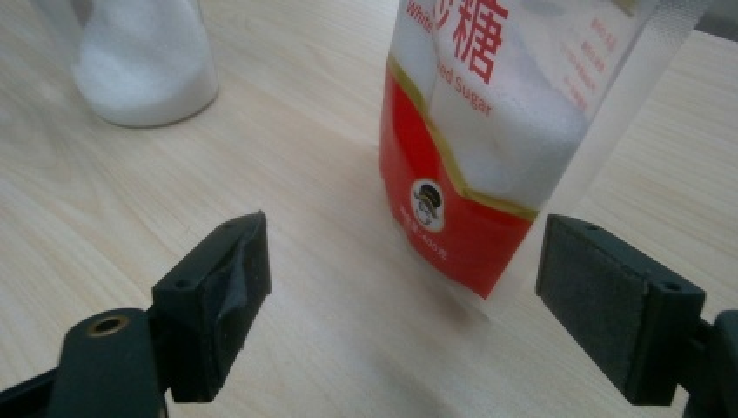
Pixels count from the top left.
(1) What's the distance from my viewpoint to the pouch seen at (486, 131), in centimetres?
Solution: It's about 11.1 centimetres away.
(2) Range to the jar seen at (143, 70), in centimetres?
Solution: 20.5 centimetres.
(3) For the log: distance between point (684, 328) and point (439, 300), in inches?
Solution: Around 4.0 inches, point to point.
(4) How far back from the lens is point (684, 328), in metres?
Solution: Depth: 0.064 metres.
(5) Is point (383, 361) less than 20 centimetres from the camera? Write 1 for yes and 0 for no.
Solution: 1
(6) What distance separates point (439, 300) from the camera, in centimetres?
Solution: I'd say 16.1 centimetres.
